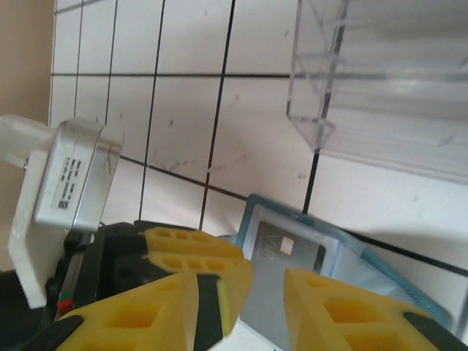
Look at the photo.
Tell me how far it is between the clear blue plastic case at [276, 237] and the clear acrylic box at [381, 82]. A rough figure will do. 13 centimeters.
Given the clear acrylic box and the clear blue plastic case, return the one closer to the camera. The clear acrylic box.
